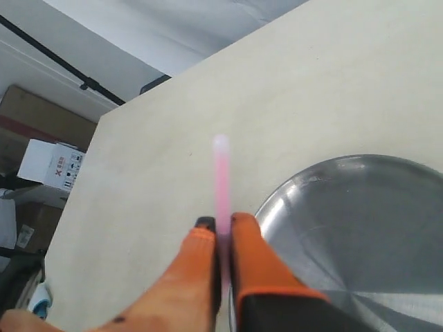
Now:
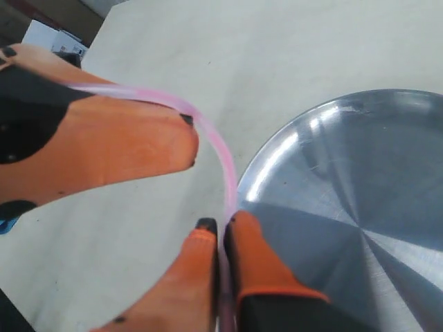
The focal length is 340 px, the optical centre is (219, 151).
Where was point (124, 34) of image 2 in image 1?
[112, 138]
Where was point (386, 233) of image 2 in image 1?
[372, 291]
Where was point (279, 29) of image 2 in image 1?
[244, 115]
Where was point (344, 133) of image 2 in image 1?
[316, 200]
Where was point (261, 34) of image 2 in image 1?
[230, 121]
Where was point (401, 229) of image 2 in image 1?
[384, 285]
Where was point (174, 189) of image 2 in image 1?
hidden
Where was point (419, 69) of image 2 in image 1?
[364, 134]
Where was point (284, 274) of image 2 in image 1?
on the gripper
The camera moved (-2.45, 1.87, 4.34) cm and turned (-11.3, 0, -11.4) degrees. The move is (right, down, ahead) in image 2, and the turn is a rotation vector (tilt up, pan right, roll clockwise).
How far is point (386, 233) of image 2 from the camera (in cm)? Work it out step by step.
Match in image 1: (372, 291)
Lens distortion: small
With the camera's turn undone = (372, 291) rotated by (11.3, 0, 11.4) degrees = (340, 243)
Disparity in x = 340 - 386 = -46 px
Pixels from centre = 340 - 219 = 121 px
Depth = (focal length · move right - pixels from centre · move ahead) / disparity = (340 · (-2.45) - 121 · 4.34) / (-46) = (-833 - 525.14) / (-46) = -1358.14 / (-46) = 29.5 cm
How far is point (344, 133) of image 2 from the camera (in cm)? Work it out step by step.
Match in image 1: (316, 200)
Lens distortion: small
With the camera's turn undone = (316, 200) rotated by (11.3, 0, 11.4) degrees = (310, 151)
Disparity in x = 310 - 344 = -34 px
Pixels from centre = 310 - 219 = 91 px
Depth = (focal length · move right - pixels from centre · move ahead) / disparity = (340 · (-2.45) - 91 · 4.34) / (-34) = (-833 - 394.94) / (-34) = -1227.94 / (-34) = 36.1 cm
